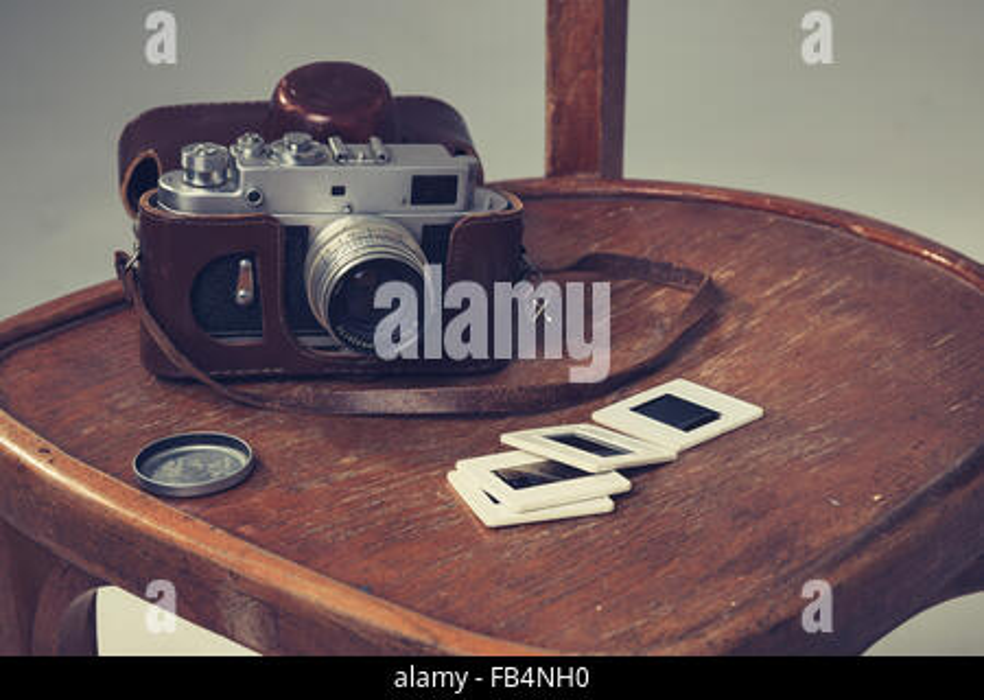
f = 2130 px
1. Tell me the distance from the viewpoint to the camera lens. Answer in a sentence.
I'd estimate 81.0cm.
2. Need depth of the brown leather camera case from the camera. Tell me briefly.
Roughly 82.1cm from the viewpoint.
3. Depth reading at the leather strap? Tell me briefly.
About 82.8cm from the camera.
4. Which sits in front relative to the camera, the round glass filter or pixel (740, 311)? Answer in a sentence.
It looks like the round glass filter is nearer.
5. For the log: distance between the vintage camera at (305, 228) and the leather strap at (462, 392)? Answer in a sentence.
My estimate is 8.8cm.
